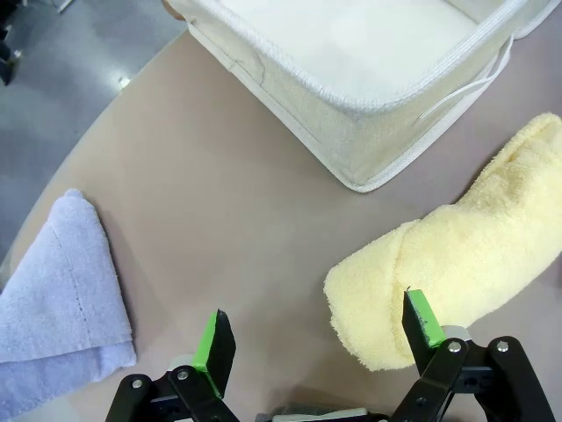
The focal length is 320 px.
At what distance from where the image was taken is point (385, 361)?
16.5cm

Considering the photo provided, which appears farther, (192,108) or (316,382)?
(192,108)

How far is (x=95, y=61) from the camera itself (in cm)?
156.5

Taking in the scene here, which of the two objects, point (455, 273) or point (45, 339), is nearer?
point (455, 273)

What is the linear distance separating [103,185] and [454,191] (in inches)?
13.45

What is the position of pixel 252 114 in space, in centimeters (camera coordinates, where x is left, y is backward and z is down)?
(2.4, -27.5, -8.9)

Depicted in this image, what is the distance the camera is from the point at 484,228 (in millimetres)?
154

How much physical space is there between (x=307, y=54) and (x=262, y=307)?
8.90 inches

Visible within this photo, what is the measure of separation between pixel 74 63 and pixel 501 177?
7.567 feet

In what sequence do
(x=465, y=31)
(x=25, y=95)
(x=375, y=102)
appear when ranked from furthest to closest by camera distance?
(x=25, y=95), (x=465, y=31), (x=375, y=102)

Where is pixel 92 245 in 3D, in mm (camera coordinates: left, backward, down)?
(179, -269, 30)

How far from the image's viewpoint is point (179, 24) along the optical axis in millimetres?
1428

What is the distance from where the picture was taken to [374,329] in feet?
0.533

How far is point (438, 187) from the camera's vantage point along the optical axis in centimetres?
23.0

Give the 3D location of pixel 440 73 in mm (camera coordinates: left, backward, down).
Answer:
(-66, -109, -57)

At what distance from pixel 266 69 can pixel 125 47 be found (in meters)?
1.843

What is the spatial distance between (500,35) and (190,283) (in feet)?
0.963

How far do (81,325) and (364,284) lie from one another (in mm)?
229

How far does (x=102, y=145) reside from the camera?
12.48 inches

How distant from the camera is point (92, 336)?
0.228 m

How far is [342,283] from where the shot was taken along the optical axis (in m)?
0.181

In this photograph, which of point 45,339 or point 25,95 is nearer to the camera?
point 45,339

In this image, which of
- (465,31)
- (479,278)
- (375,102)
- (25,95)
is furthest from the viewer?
(25,95)
